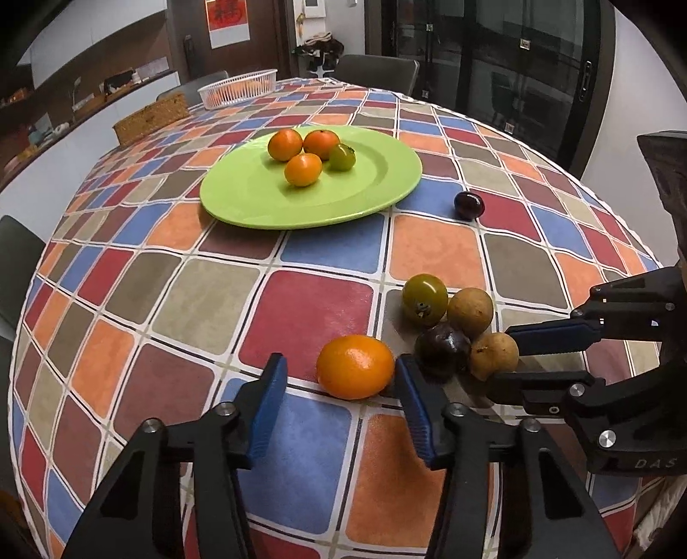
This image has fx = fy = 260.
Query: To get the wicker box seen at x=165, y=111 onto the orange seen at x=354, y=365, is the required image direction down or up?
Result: down
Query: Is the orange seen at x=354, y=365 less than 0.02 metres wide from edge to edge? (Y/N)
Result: N
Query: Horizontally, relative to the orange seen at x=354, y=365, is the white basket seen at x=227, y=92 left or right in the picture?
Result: left
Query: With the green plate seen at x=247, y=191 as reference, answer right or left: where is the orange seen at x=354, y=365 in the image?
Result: right
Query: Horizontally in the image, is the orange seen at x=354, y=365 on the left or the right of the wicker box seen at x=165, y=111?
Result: right
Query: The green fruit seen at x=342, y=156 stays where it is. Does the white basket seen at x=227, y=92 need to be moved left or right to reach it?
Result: right
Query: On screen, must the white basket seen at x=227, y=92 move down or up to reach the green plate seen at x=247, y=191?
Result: down
